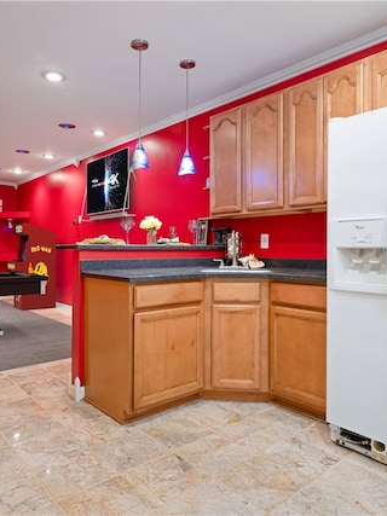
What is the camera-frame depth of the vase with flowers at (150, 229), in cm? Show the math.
Opposite edges: (150, 215), (150, 244)
True size across the line of sight ≈ 25.7 cm
Apparent size = 244 − 215 = 29 px
Focal length ≈ 390 px
Distance from the camera = focal length × true size / apparent size = 390 × 25.7 / 29 = 345.6 cm
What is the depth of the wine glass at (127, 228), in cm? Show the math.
Opposite edges: (126, 216), (128, 243)
True size across the line of sight ≈ 24.6 cm
Apparent size = √((128 − 126)² + (243 − 216)²) = 27 px
Distance from the camera = focal length × true size / apparent size = 390 × 24.6 / 27 = 355.3 cm
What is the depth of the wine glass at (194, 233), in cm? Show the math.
Opposite edges: (193, 219), (194, 244)
True size across the line of sight ≈ 25.9 cm
Apparent size = √((194 − 193)² + (244 − 219)²) = 25 px
Distance from the camera = focal length × true size / apparent size = 390 × 25.9 / 25 = 404.0 cm
